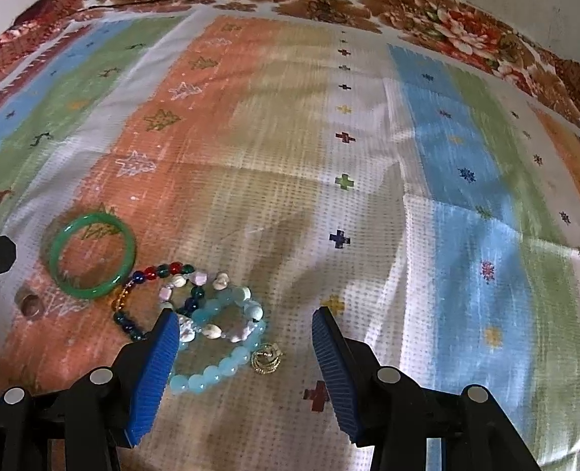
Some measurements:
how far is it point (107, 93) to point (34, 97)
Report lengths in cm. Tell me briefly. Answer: The estimated distance from point (34, 97) to point (107, 93) is 14.4 centimeters.
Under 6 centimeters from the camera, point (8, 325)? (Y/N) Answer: N.
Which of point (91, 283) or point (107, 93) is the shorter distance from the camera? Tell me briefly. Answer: From the camera's viewpoint, the closer of point (91, 283) and point (107, 93) is point (91, 283).
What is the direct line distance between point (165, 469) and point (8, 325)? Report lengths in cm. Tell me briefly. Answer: Straight-line distance, point (165, 469) to point (8, 325): 15.9 centimeters.
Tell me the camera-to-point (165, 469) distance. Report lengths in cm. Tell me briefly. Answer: Along the camera's viewing axis, point (165, 469) is 13.3 centimeters out.
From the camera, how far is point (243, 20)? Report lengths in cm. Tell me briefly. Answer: The camera is separated from point (243, 20) by 46.7 centimeters.
